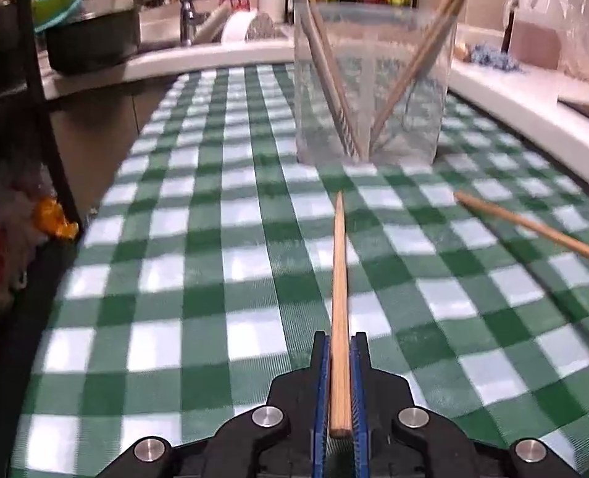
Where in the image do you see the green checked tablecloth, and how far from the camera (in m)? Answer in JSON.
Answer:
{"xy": [218, 291], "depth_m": 0.229}

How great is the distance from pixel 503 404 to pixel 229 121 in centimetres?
43.8

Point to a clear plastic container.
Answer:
(372,87)

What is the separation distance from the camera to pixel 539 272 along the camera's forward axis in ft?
0.751

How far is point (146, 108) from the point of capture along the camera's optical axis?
0.751 meters

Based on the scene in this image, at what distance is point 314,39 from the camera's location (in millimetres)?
291

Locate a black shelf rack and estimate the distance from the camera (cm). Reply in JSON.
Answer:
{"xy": [41, 73], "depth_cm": 68.4}

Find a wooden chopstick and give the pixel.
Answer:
[339, 291]

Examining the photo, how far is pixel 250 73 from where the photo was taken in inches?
27.54

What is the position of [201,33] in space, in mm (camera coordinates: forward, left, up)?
(864, 255, 529)

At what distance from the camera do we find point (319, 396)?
8.7 cm

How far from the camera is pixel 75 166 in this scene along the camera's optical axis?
0.798m

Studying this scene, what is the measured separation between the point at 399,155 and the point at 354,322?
0.695ft

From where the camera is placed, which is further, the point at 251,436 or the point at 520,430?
the point at 520,430

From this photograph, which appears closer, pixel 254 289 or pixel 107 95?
pixel 254 289

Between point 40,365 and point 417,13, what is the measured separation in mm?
381

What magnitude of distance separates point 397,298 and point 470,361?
5.9cm

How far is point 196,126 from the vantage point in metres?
0.469

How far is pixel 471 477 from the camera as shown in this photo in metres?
0.053

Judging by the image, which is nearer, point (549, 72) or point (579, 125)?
point (579, 125)

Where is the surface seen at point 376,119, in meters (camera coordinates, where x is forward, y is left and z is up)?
(0.337, -0.075, 0.112)
